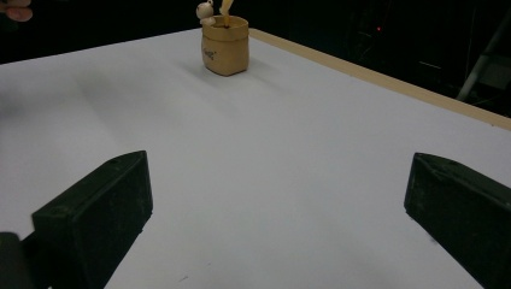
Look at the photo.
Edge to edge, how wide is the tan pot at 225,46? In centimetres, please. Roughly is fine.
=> Maybe 7 centimetres.
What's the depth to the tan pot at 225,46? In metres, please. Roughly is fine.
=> 0.40 metres, roughly.
